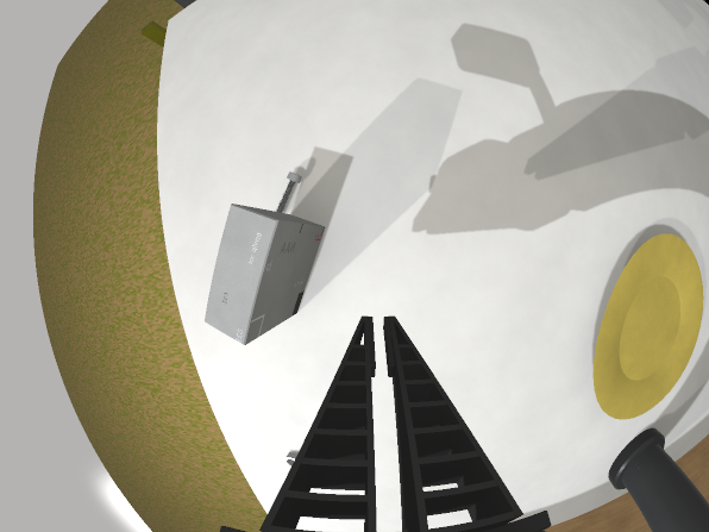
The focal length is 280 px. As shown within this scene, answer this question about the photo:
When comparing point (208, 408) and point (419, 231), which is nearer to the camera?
point (419, 231)

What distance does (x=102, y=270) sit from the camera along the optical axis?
1463 millimetres

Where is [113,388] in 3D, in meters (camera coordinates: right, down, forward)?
(-2.099, 1.059, 1.606)

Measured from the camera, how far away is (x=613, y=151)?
0.513ft

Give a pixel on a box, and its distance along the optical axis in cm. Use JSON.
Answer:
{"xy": [261, 270], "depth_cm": 14.1}

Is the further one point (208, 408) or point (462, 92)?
point (208, 408)

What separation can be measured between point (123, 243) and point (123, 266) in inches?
5.91

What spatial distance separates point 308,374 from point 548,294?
214 millimetres

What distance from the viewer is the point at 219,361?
251 millimetres

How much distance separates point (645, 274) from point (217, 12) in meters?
0.552

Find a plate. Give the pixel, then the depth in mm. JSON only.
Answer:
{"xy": [641, 327], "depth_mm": 158}

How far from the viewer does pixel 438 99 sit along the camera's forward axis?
0.615 feet

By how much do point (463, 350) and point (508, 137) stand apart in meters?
0.172

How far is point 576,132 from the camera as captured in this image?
0.538ft

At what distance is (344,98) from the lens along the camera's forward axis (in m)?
0.202

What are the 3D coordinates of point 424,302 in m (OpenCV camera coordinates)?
(0.053, 0.028, 0.205)

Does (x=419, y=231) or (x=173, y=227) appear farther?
(x=173, y=227)

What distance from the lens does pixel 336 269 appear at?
0.710 ft

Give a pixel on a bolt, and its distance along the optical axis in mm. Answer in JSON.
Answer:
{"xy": [288, 189], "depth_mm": 210}

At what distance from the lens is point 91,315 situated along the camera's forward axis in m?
1.575
